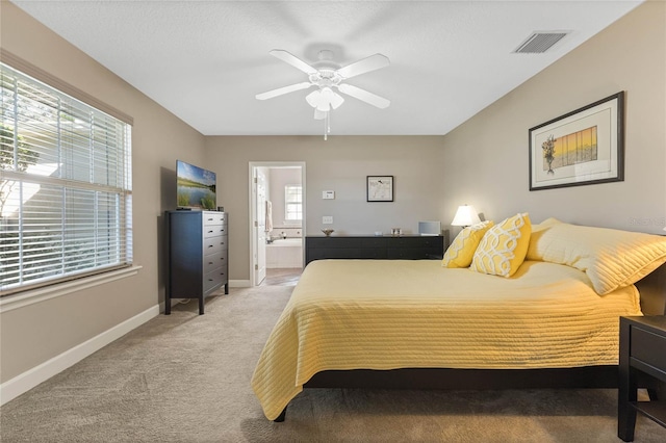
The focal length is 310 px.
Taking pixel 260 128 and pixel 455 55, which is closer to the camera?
pixel 455 55

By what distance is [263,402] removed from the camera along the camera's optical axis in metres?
1.62

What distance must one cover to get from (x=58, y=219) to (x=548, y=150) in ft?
12.8

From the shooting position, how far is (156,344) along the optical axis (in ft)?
8.93

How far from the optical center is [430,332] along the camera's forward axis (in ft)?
5.35

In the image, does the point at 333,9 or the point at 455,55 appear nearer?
the point at 333,9

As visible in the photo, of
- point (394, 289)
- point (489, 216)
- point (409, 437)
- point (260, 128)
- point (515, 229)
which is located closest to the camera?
point (409, 437)

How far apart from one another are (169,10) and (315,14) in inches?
35.8

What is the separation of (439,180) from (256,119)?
9.69 feet

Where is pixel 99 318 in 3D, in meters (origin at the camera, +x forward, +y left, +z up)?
(2.63, 1.97, -0.82)

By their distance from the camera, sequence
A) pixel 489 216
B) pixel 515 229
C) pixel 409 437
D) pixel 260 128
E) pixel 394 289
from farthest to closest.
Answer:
pixel 260 128 → pixel 489 216 → pixel 515 229 → pixel 394 289 → pixel 409 437

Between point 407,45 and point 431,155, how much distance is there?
290cm

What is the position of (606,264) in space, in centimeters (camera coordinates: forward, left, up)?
(168, -147, -23)

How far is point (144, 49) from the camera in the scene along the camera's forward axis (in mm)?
2383

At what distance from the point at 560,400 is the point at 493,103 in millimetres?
2954

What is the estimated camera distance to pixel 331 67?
2.46m

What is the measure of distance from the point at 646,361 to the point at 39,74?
3.79m

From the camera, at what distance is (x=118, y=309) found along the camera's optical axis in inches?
113

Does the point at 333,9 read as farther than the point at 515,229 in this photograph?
No

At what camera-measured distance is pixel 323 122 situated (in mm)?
4293

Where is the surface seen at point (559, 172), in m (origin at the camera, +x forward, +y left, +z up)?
(2.57, -1.86, 0.41)

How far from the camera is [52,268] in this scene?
223 cm

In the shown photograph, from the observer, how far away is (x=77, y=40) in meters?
2.28
